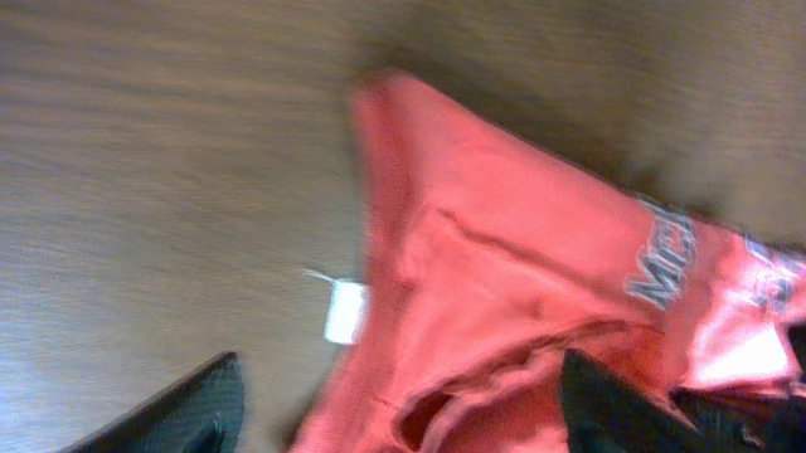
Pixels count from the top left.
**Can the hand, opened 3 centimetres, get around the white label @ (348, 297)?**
yes

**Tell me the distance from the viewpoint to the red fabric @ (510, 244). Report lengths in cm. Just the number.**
19.4

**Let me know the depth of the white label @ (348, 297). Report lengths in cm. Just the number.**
18.7

